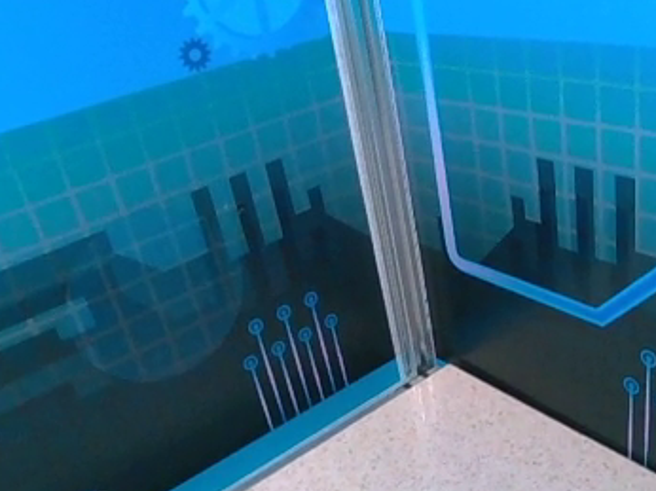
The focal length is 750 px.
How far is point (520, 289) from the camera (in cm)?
78.1
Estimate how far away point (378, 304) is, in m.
0.932
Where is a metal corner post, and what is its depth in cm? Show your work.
Location: (389, 173)
Edges: (345, 102), (393, 93)
Size in pixels = sqrt((393 - 345)**2 + (102 - 93)**2) = 49 px
Actual size ~ 5.4 cm
Distance = focal length * actual size / size in pixels = 750 * 5.4 / 49 = 82.7 cm
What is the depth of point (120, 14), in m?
0.647
